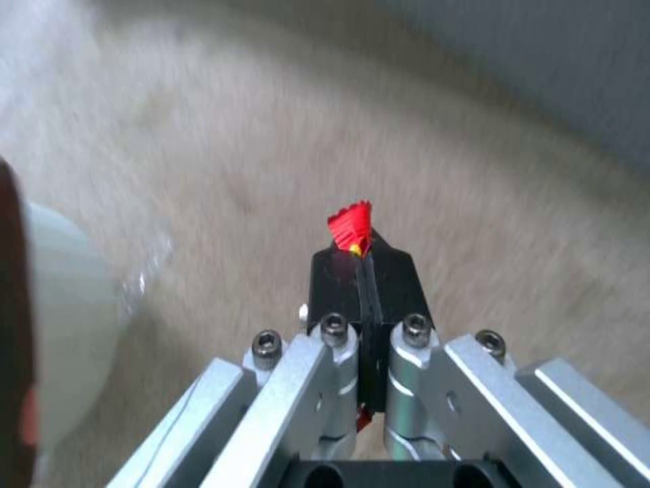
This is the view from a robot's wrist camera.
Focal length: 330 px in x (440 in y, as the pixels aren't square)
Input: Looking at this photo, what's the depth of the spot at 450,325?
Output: Around 35 cm.
